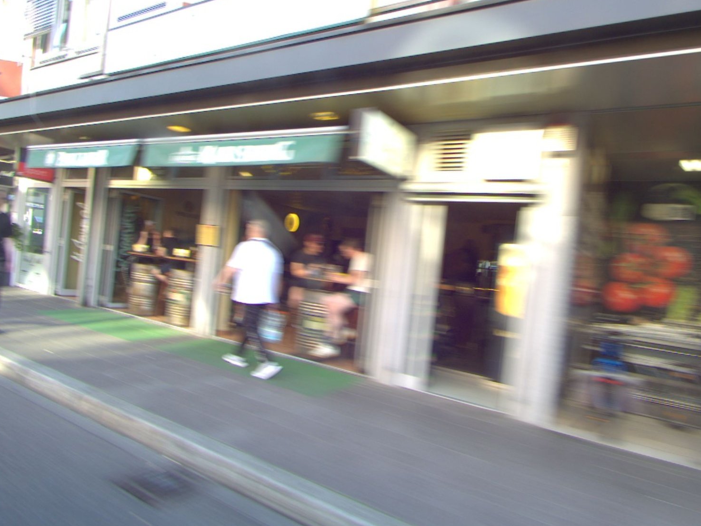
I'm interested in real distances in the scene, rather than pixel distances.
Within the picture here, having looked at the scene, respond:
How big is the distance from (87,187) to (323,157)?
282 inches

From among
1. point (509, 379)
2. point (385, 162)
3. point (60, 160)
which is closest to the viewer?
point (385, 162)

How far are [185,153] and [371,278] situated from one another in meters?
2.69

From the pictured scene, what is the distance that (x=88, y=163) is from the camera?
710cm

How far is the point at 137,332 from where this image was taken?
739 centimetres

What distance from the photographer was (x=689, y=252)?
6.33m

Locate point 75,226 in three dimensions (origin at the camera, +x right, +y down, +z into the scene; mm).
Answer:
(-5938, -745, 10477)

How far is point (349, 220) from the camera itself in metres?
16.8

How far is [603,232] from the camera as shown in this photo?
6.57 m

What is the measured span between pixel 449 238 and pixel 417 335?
9.56 metres

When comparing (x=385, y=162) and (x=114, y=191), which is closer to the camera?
(x=385, y=162)

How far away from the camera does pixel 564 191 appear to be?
4505 millimetres

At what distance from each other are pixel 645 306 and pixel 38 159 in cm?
967

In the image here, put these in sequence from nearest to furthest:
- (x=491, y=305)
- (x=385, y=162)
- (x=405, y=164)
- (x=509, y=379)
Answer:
1. (x=385, y=162)
2. (x=405, y=164)
3. (x=509, y=379)
4. (x=491, y=305)

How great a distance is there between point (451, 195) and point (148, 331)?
5.19 m

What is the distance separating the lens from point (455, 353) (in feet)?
25.3

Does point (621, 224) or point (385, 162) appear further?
point (621, 224)

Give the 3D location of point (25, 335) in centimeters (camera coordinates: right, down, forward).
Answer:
(-442, 96, 658)

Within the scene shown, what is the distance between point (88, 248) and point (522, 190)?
8082 millimetres

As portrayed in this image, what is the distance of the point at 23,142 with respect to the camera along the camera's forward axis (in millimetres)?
10000

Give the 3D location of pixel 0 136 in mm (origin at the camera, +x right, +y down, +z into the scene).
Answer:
(-6741, -2338, 9471)

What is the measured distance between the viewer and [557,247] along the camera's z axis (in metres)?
4.52

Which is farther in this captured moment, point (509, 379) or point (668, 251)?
point (668, 251)
